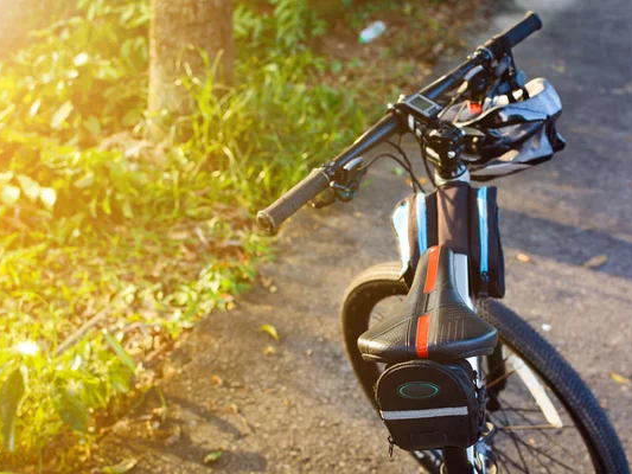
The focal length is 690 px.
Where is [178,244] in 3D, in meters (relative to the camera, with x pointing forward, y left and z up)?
(4.32, 0.86, -0.05)

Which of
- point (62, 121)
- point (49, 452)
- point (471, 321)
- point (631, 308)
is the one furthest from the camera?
point (62, 121)

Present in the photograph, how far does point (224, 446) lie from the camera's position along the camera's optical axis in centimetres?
318

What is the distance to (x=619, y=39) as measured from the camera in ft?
24.8

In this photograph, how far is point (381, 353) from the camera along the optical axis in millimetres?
1635

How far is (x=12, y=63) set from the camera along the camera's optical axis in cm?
584

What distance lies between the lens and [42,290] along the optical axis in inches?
156

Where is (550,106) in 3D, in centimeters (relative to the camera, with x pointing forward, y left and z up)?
(214, -74, 41)

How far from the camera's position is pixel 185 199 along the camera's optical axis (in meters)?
4.61

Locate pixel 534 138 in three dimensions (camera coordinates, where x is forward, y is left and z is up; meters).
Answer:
(2.15, -0.69, 0.31)

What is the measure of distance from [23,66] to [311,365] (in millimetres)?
3614

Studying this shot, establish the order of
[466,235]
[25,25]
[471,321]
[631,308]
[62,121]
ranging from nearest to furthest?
[471,321], [466,235], [631,308], [62,121], [25,25]

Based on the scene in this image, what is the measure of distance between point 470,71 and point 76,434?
92.6 inches

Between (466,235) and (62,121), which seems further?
(62,121)

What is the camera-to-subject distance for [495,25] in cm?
770

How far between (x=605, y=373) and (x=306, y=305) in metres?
1.67

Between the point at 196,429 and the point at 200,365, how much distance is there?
43 cm

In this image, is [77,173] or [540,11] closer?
[77,173]

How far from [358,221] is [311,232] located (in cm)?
36

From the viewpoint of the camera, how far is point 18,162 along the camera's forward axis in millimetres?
4461

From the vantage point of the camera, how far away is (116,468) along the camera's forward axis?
3.04 meters

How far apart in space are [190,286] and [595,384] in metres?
2.28
